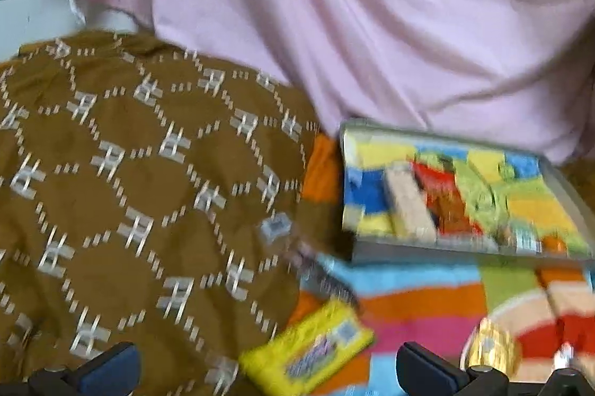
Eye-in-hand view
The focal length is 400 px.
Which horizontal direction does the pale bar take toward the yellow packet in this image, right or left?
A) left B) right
A
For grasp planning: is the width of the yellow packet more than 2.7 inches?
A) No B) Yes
A
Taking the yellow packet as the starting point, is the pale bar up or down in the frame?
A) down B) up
B
